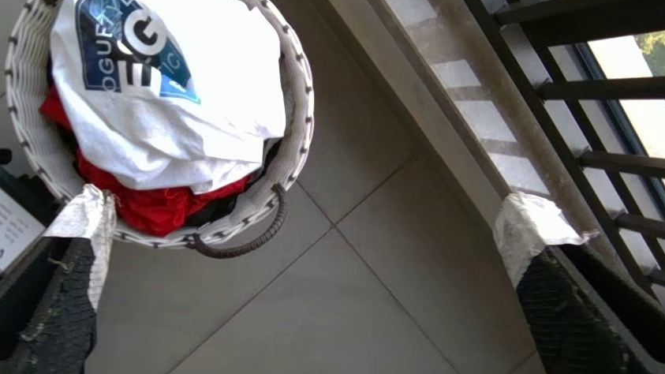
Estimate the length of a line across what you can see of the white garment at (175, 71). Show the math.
Physical span ≈ 29.2 cm
Edges: (54, 82), (278, 62)
Span in the image = sqrt((278 - 54)^2 + (82 - 62)^2) = 225 px
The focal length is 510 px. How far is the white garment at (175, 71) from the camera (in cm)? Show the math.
Depth = focal length * physical span / span in the image = 510 * 29.2 / 225 = 66.2 cm
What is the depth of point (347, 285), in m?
1.256
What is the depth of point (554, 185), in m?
0.908
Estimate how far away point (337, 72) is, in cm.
115.5
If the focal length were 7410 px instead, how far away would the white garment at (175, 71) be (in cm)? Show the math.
Depth = focal length * physical span / span in the image = 7410 * 29.2 / 225 = 961.7 cm
